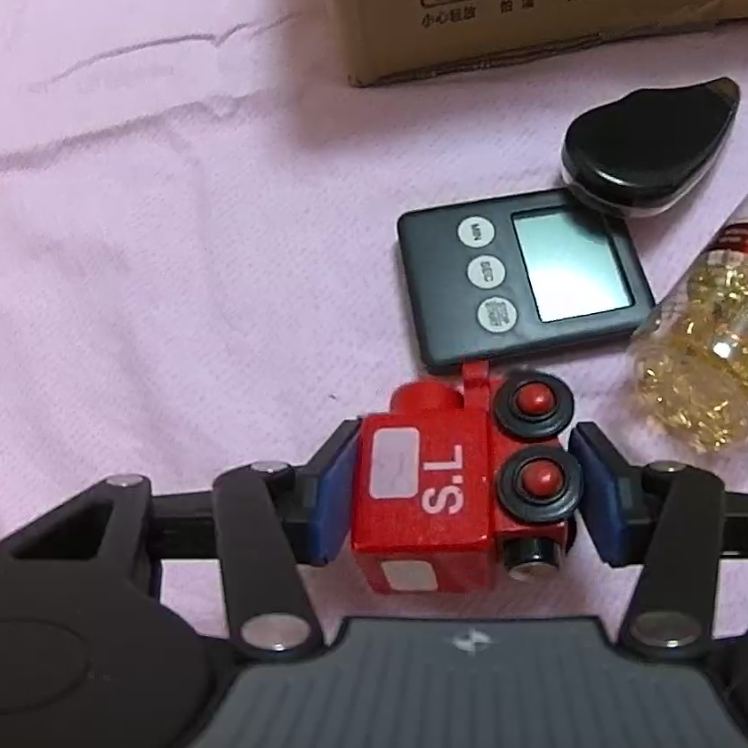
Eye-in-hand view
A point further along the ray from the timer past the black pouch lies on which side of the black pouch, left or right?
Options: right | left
right

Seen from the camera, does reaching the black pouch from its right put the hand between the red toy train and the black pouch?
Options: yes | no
no

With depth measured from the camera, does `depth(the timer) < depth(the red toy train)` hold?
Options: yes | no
no

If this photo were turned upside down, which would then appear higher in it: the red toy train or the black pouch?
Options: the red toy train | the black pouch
the red toy train

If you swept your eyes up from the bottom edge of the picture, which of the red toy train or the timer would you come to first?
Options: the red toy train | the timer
the red toy train

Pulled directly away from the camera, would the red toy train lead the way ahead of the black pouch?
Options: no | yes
no

